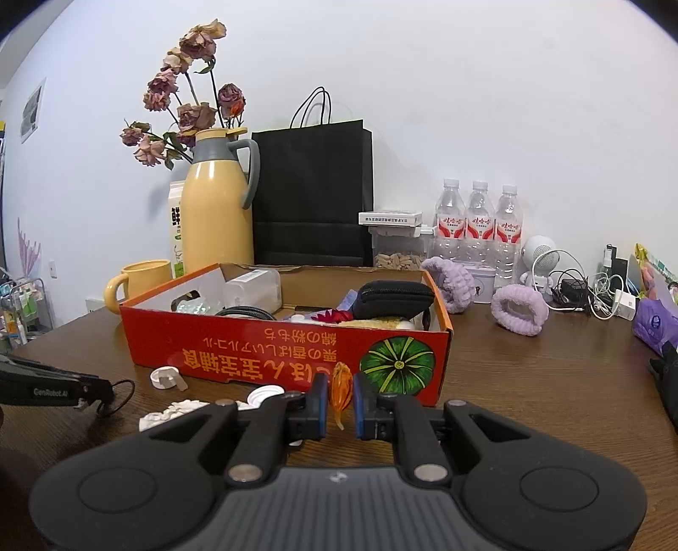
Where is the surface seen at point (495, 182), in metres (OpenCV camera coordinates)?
(0.330, -0.261, 0.574)

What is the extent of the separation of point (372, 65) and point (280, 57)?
237 mm

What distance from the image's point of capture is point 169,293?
0.36 metres

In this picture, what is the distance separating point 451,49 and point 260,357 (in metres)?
0.73

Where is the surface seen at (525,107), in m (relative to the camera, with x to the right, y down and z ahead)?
(0.404, -0.432, 0.496)

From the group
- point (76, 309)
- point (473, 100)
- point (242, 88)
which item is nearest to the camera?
point (473, 100)

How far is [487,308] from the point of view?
0.49 metres

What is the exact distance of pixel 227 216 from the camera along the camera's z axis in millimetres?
503

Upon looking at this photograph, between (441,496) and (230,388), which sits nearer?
(441,496)

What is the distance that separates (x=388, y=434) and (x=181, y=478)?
0.06 metres

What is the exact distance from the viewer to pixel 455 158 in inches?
22.93

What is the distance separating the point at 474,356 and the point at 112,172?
47.49 inches

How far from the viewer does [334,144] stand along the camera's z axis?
53.7 centimetres

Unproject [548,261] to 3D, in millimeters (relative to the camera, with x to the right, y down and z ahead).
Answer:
(417, -89, 528)

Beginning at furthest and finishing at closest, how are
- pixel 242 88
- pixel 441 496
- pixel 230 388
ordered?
pixel 242 88 > pixel 230 388 > pixel 441 496

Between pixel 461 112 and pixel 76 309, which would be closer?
pixel 461 112

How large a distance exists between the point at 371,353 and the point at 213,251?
0.39 meters

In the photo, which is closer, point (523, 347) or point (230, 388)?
point (230, 388)

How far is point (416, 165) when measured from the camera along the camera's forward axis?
61.0cm

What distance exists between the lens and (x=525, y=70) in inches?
18.16

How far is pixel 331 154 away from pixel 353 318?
36.4 centimetres

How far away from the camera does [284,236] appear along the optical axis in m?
0.62

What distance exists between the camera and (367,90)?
0.58 meters
